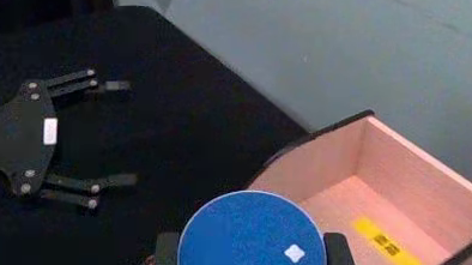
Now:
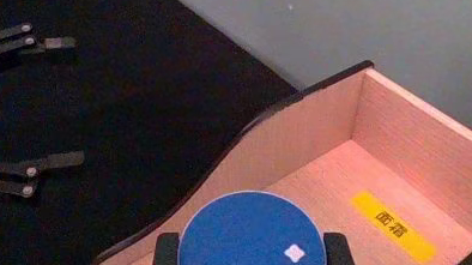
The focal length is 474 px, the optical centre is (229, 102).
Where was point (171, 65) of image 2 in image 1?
[197, 106]
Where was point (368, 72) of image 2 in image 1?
[369, 119]
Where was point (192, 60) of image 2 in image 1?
[215, 103]
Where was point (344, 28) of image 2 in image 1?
[352, 81]
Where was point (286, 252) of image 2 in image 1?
moved
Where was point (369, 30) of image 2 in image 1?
[373, 84]
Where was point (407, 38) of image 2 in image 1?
[405, 92]
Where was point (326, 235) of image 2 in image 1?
on the gripper
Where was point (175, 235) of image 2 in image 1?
on the gripper
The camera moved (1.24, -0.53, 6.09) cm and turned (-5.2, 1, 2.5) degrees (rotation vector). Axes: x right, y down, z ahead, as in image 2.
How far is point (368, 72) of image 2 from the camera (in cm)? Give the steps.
Same point in image 1: (369, 119)
Lens distortion: small
Without the rotation = (369, 119) rotated by (5.2, -1, -2.5) degrees = (360, 70)
Shift in x = 360 - 368 = -8 px, too small to triangulate
Estimated depth: about 26.6 cm
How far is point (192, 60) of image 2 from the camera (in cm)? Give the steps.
Same point in image 1: (215, 103)
Lens distortion: small
Without the rotation = (215, 103) rotated by (5.2, -1, -2.5) degrees = (206, 61)
Shift in x = 206 - 192 = 14 px
Pixels from centre = 206 - 229 = -23 px
Depth = (focal length * move right - pixels from centre * move ahead) / shift = (474 * 1.24 - (-23) * 6.09) / 14 = (587.76 - (-140.07)) / 14 = 727.83 / 14 = 52.0 cm
